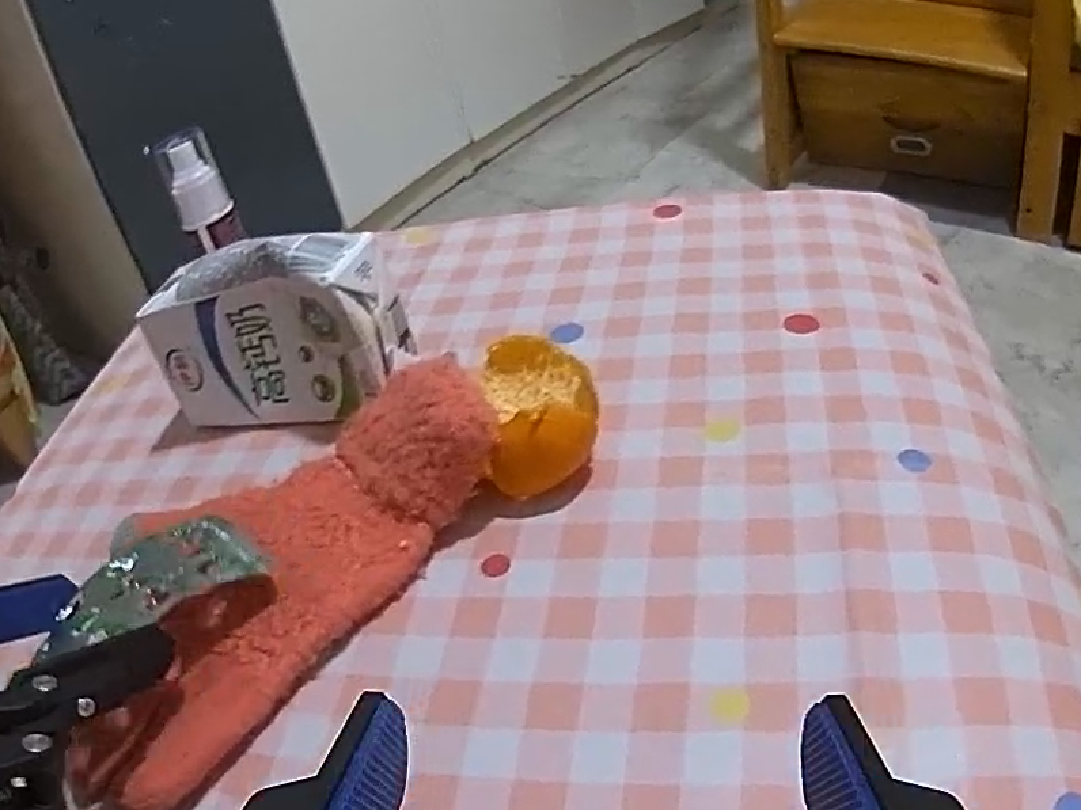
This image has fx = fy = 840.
What gripper opening do I need for the orange peel located at x=539, y=410?
A. 6.3cm
B. 0.9cm
C. 3.3cm
D. 1.8cm
C
If I'm looking through this camera, how far away is the pack located at x=171, y=567?
A. 12.7cm
B. 76.3cm
C. 23.1cm
D. 42.0cm
C
